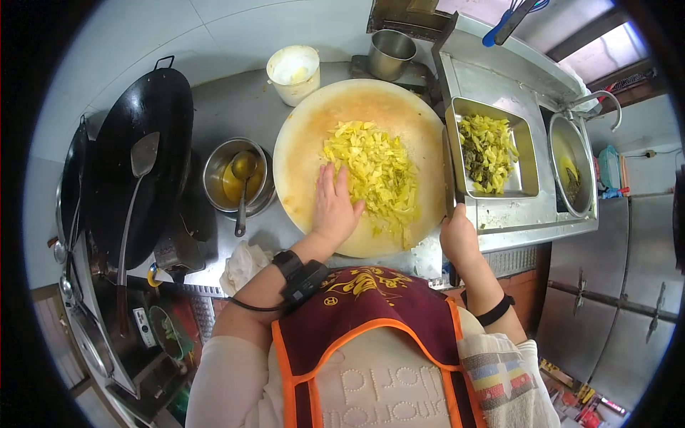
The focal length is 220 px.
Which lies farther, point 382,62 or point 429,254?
point 429,254

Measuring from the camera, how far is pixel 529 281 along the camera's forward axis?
1.317m

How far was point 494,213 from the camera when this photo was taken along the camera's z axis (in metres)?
0.423

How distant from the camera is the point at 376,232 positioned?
1.427 ft

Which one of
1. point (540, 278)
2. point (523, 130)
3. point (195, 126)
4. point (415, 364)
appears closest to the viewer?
point (415, 364)

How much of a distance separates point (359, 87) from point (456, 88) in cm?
22.3

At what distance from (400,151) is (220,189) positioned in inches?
16.36

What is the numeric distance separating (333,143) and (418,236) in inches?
10.18

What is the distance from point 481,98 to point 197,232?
2.661ft

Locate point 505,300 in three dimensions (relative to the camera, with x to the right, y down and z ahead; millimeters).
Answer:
(237, 130, 278)

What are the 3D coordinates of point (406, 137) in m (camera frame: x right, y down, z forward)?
(0.103, -0.179, 0.438)

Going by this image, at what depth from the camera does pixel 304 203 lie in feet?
1.370

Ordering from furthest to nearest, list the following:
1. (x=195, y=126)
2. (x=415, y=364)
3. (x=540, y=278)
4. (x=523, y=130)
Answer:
(x=540, y=278) > (x=195, y=126) > (x=523, y=130) > (x=415, y=364)

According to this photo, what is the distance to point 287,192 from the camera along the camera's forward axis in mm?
414

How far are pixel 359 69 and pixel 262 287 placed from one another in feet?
1.714

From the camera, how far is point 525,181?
1.349 ft

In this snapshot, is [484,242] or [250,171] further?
[250,171]

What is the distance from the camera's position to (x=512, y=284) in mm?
1324

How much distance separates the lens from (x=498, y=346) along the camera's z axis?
0.533ft

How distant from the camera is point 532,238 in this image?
424mm

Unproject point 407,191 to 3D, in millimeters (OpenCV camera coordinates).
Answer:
(97, -57, 422)

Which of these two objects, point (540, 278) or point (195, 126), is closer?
point (195, 126)

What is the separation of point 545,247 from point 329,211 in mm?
1757
